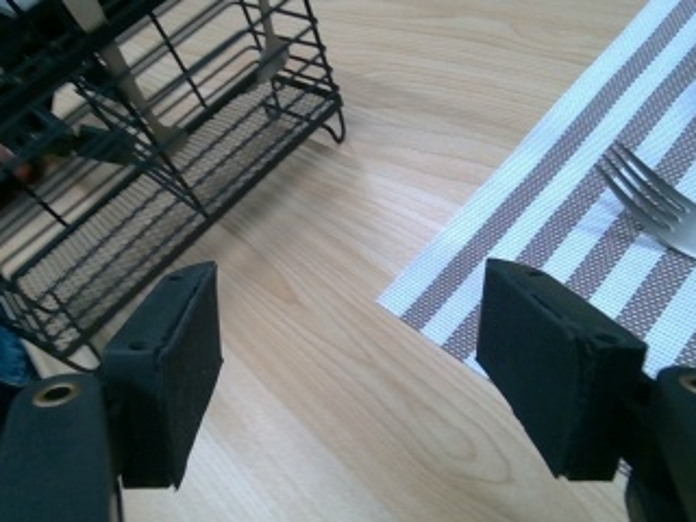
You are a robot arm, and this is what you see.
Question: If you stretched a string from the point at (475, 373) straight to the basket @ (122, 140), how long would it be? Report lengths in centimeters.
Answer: Approximately 28.1 centimeters.

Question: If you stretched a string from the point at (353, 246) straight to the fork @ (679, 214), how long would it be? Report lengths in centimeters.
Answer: Approximately 13.9 centimeters.

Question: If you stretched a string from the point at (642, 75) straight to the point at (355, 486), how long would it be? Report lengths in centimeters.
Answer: Approximately 25.1 centimeters.

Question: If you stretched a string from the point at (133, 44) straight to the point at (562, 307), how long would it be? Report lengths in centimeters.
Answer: Approximately 51.3 centimeters.

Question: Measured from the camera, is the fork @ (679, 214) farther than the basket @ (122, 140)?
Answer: No.

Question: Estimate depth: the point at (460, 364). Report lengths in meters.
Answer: Approximately 0.194 meters.

